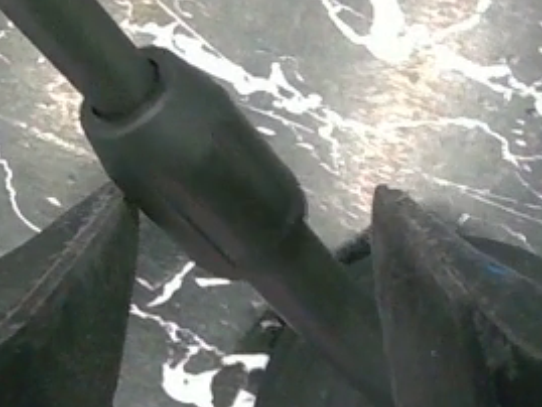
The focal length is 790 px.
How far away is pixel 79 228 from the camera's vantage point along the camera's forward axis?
11.6 centimetres

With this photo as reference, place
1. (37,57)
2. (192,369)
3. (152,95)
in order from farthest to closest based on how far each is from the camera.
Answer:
(192,369)
(37,57)
(152,95)

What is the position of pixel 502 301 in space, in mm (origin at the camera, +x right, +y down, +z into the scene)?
(26, 11, 92)

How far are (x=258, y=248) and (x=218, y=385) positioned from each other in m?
0.141

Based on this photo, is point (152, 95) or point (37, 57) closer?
point (152, 95)

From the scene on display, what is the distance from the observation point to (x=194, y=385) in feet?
0.881

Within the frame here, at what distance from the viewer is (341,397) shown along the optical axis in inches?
10.00

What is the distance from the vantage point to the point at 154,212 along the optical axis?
133mm

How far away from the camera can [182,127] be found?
0.121 metres

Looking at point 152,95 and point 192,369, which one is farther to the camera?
point 192,369

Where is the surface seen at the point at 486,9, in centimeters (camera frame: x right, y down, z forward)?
(7.2, -6.4, 25.6)

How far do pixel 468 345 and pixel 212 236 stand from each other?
0.062m

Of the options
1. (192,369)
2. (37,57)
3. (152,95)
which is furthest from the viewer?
(192,369)

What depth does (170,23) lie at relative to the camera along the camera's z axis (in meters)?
0.246

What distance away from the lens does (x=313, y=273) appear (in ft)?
0.498

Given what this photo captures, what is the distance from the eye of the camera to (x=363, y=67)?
0.838ft

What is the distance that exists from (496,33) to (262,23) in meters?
0.078

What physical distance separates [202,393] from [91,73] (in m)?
0.176

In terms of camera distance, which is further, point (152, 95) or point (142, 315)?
point (142, 315)

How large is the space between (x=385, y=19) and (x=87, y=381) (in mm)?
179

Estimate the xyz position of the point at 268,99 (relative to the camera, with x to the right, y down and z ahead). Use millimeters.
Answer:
(-1, -34, 254)

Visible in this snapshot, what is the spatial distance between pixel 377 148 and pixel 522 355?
0.627 ft

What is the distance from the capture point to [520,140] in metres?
0.266
